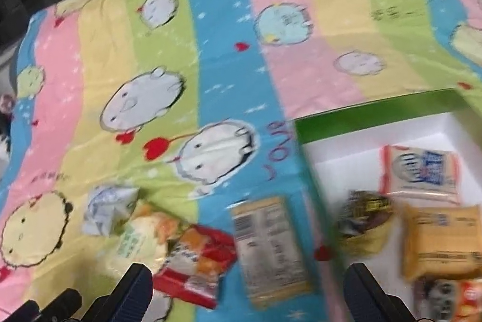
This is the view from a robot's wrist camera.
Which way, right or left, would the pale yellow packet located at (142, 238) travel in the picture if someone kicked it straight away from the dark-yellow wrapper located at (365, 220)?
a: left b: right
a: left
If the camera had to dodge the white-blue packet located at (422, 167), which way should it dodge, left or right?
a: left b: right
a: left
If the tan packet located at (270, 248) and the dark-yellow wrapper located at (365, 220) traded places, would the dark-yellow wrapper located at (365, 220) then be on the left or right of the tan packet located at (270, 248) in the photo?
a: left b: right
a: left
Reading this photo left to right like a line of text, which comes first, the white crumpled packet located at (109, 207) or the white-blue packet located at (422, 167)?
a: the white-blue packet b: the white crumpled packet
b: the white crumpled packet
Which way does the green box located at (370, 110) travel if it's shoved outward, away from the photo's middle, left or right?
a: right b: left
a: right
